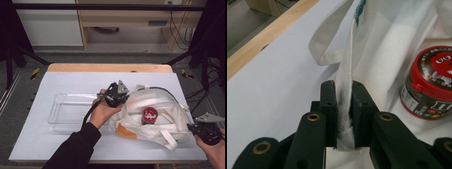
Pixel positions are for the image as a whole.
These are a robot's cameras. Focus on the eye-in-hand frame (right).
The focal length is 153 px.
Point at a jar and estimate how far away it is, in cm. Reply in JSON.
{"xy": [438, 82], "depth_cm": 15.0}
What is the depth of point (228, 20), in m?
1.701
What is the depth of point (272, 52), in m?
0.333
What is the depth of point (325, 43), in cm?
22.4
